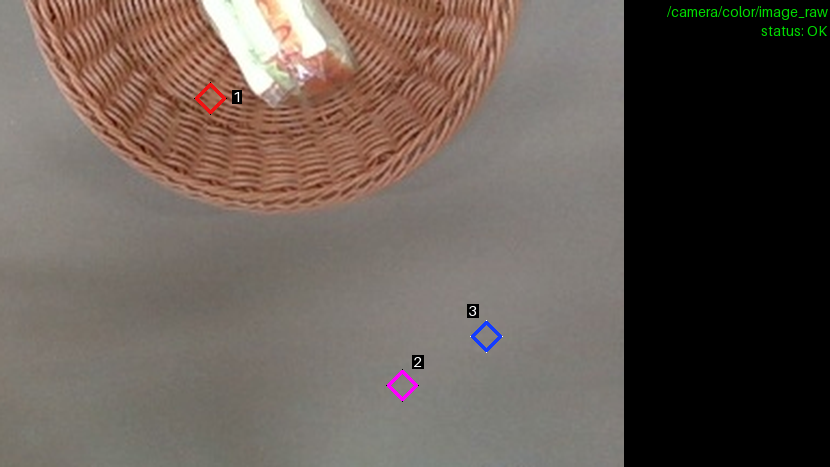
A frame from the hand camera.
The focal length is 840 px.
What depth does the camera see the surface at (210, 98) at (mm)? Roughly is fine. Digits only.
556
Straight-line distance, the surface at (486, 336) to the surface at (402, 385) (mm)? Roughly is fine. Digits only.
75
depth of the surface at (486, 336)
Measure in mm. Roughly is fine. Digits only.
630
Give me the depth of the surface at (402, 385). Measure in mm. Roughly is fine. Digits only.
647
